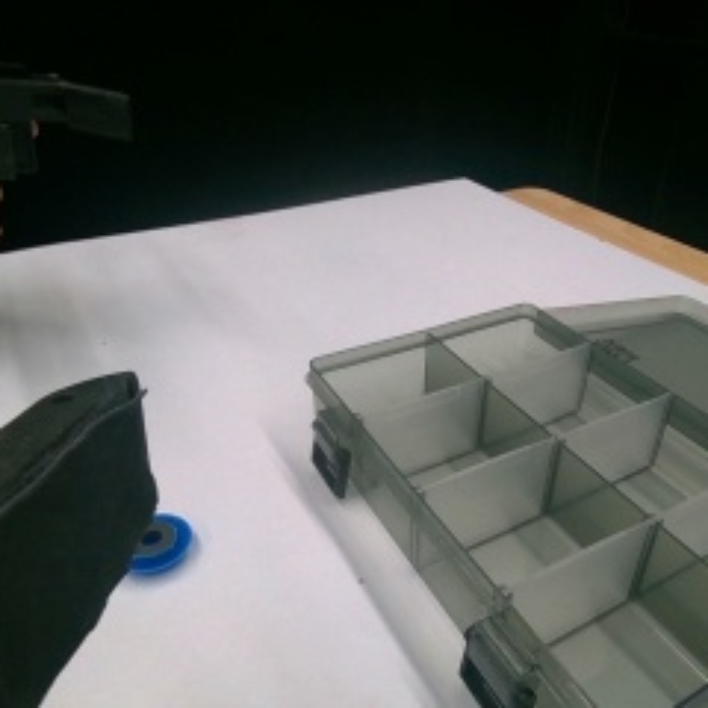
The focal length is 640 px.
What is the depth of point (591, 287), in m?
0.467
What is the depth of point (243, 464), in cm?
29.6
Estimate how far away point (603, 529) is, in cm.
23.9
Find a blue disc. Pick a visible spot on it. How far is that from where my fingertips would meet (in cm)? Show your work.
Where the fingertips would meet: at (442, 391), depth ≈ 11.2 cm
Blue disc: at (169, 535), depth ≈ 24.7 cm
Ahead = object depth − fingertip depth = 24.7 − 11.2 = 13.5 cm
Right of the fingertips ≈ -9.5 cm
Down from the fingertips ≈ 6.4 cm
Distance = √(ahead² + right² + down²) = √(13.5² + (-9.5)² + 6.4²) = 17.7 cm
